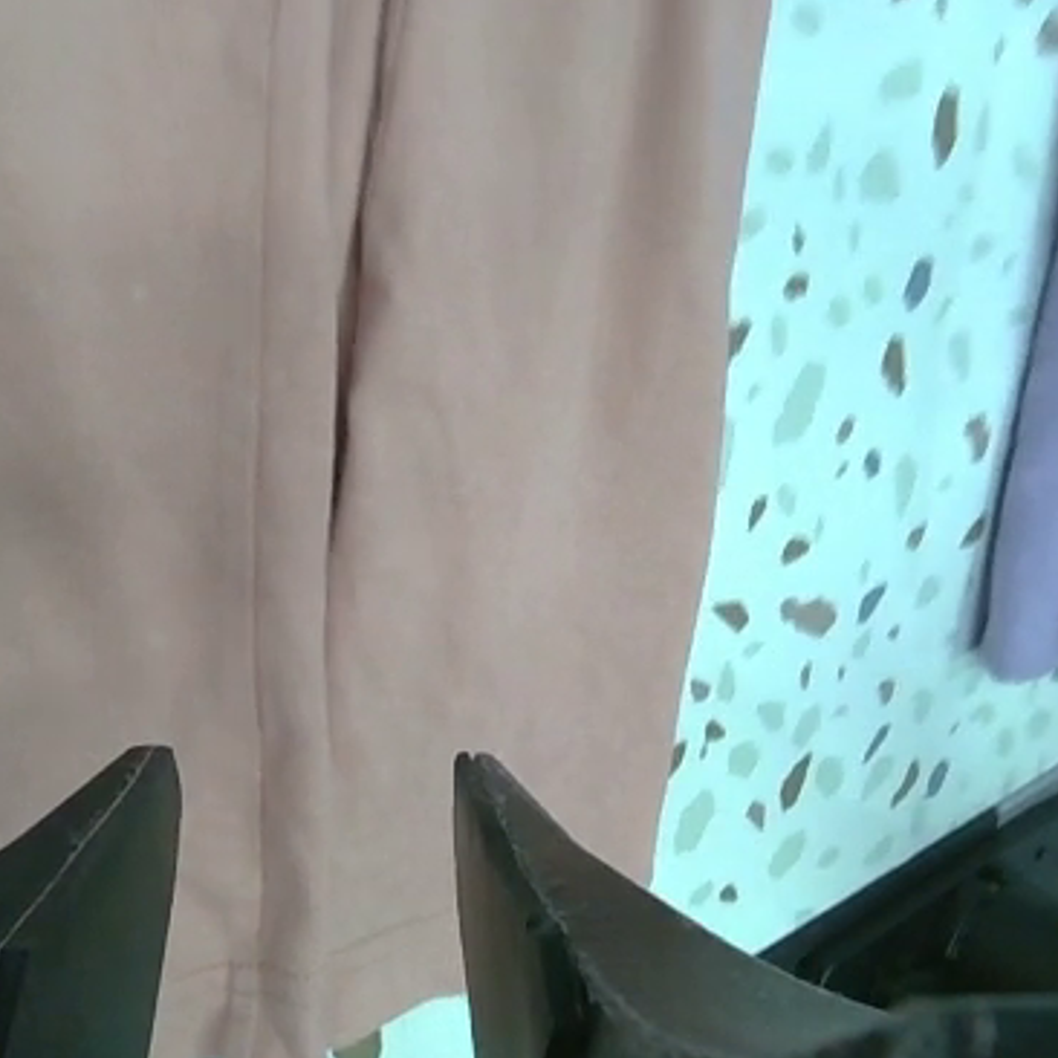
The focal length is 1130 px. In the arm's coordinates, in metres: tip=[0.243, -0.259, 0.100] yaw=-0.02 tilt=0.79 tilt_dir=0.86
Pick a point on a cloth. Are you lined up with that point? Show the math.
Cloth: pixel (218, 264)
Going straight down, the gripper lands at: (81, 608)
Error right in the image ≈ 0.031 m
Error up in the image ≈ 0.065 m
Image right, in the arm's axes = (cos(yaw), sin(yaw)) = (cos(-0.02), sin(-0.02)) = (1.000, -0.020)
Image up, in the arm's axes = (-sin(yaw), cos(yaw)) = (0.020, 1.000)
Move = error right × image right + error up × image up = 0.031 × (1.000, -0.020) + 0.065 × (0.020, 1.000) = (0.032, 0.064) m
Goal = tip + move = (0.243, -0.259) + (0.032, 0.064) = (0.275, -0.195) m
Distance to move = √(0.032² + 0.064²) = 0.072 m
Lined up (within 0.02 m)? 0.072 ≥ 0.02, so no
